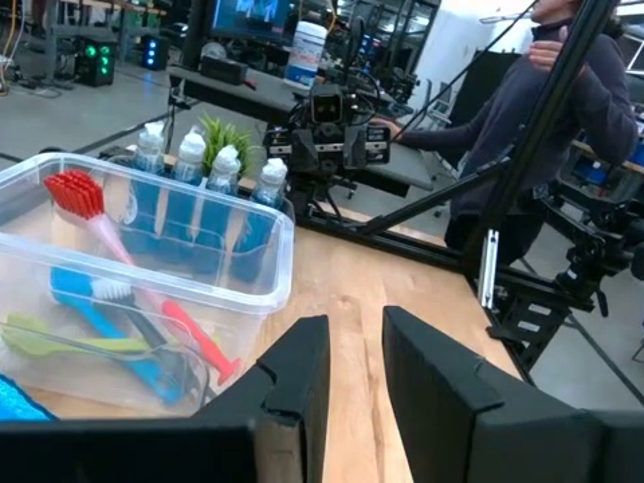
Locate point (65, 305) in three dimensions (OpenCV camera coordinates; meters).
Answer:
(-0.189, 0.047, 0.312)

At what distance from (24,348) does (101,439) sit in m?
0.37

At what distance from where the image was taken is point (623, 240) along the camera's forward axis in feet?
2.71

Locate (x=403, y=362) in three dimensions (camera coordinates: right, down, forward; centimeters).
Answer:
(1.6, 2.4, 8.6)

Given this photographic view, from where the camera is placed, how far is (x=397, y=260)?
2.731 ft

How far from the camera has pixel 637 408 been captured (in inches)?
84.29

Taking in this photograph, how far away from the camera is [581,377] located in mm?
2385

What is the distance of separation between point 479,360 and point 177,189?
419 mm

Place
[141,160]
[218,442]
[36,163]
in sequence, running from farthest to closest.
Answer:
[141,160]
[36,163]
[218,442]

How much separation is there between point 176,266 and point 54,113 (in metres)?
3.81

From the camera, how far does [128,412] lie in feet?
1.20

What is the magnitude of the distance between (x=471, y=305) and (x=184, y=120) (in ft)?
3.39

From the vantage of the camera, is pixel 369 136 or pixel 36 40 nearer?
pixel 369 136

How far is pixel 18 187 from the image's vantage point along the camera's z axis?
14.38 inches

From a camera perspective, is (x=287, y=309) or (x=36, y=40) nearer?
(x=287, y=309)

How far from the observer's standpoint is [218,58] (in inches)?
46.29

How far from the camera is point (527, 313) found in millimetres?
895

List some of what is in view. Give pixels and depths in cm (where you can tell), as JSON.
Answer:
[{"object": "bottles", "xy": [189, 164], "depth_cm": 54.3}, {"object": "brushes", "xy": [99, 315], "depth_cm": 31.6}, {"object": "person", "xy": [603, 108]}]
